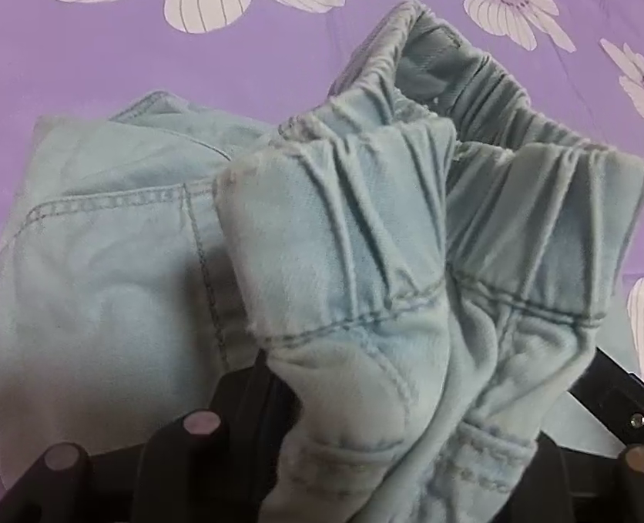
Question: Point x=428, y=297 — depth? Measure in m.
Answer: approx. 0.073m

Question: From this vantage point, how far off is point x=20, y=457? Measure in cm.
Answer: approx. 11.5cm

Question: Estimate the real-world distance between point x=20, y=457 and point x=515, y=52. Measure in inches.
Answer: approx. 17.4in

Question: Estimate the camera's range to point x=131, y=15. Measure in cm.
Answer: approx. 22.1cm

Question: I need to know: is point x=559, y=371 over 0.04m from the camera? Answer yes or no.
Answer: yes

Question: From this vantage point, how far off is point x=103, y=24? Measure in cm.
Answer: approx. 21.1cm

